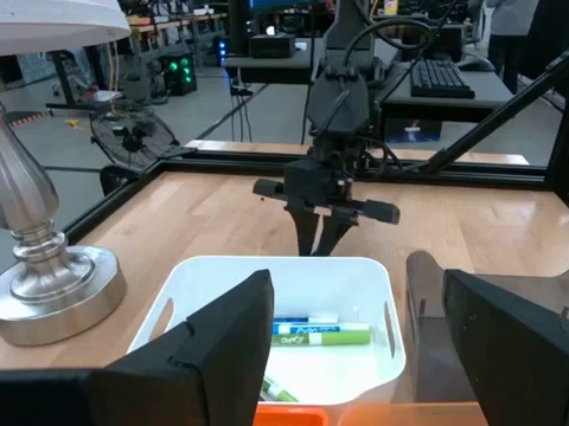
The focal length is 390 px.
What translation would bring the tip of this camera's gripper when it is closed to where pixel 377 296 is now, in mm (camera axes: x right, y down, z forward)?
(67, 58, 242)

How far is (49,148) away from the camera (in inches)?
140.87

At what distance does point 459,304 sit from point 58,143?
4.19m

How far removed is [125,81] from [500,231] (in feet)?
16.66

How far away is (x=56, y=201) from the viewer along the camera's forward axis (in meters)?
0.40

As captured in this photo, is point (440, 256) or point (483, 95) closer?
point (440, 256)

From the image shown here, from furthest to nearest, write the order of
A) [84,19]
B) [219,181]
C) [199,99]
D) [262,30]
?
1. [199,99]
2. [262,30]
3. [219,181]
4. [84,19]

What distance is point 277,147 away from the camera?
34.04 inches

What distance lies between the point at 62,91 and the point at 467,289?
557.0 cm

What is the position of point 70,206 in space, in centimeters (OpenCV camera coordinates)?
(-136.2, -4.1, 257.8)

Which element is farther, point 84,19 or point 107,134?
point 107,134

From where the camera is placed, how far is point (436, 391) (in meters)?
0.32

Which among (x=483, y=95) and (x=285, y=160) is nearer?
(x=285, y=160)

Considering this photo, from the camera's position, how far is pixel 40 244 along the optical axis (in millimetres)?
398

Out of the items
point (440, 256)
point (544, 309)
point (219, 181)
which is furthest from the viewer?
point (219, 181)

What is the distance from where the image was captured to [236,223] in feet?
1.92

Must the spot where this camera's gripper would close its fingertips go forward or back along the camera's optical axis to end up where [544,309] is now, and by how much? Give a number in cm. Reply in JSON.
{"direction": "back", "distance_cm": 3.5}

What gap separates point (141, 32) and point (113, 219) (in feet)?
16.74

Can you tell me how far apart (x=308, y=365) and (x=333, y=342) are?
0.03 metres

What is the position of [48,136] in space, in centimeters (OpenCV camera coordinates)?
(-223.7, -72.7, 384.9)

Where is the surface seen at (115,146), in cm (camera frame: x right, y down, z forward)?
(-110.2, -44.0, 262.7)

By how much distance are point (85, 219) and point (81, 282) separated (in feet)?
0.62

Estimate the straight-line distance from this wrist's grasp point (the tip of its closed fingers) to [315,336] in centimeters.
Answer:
27.3

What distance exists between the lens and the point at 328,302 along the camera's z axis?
380 mm

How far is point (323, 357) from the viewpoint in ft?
1.16

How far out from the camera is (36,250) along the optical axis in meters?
0.40

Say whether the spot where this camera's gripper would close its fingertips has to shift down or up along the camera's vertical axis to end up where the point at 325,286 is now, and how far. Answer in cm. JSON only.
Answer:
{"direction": "down", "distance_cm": 5.2}
